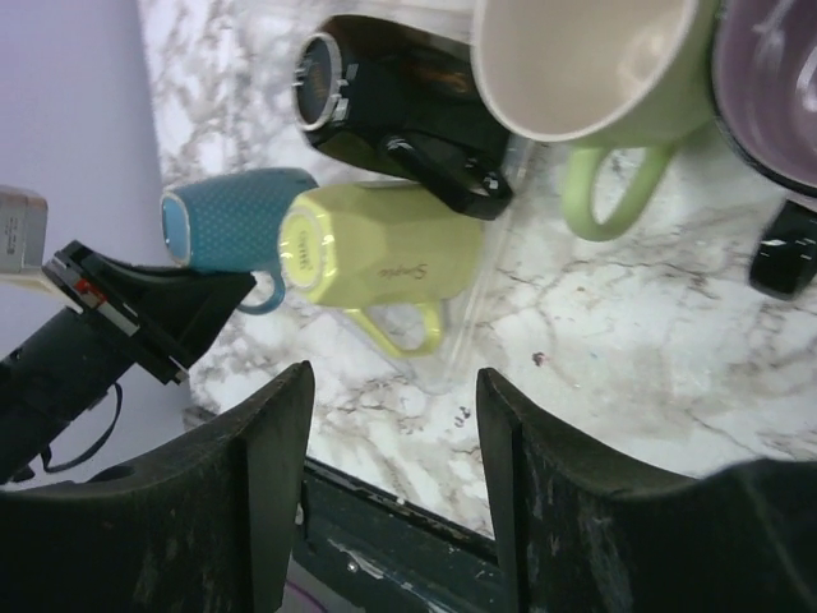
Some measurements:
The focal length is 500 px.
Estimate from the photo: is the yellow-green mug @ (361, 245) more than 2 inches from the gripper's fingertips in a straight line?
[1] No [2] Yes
2
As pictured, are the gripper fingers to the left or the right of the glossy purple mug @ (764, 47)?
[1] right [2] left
2
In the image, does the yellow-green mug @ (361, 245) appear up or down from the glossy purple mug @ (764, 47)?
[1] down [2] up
1
